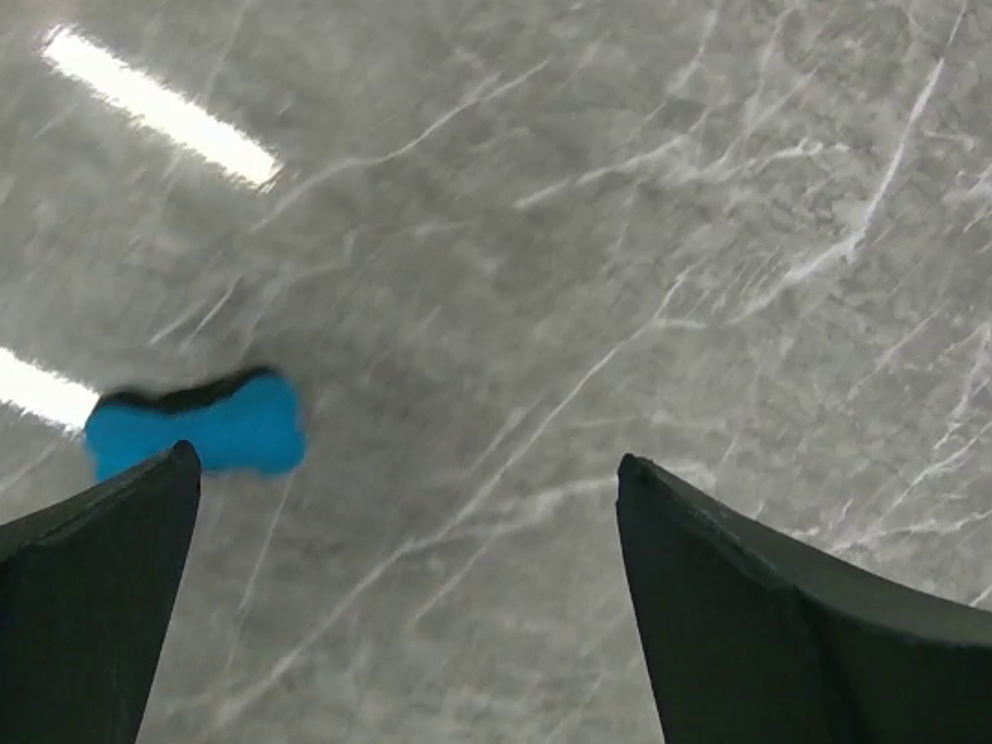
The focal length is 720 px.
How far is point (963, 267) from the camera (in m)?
0.371
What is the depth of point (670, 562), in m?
0.114
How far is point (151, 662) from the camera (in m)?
0.123
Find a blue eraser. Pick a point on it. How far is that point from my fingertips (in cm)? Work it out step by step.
Where the fingertips would meet: at (406, 468), depth ≈ 14.9 cm
Blue eraser: at (240, 418), depth ≈ 25.4 cm
Forward = object depth - fingertip depth = 25.4 - 14.9 = 10.5 cm
Right of the fingertips ≈ -6.3 cm
Down from the fingertips ≈ -0.5 cm
Distance = √(forward² + right² + down²) = √(10.5² + (-6.3)² + (-0.5)²) = 12.3 cm
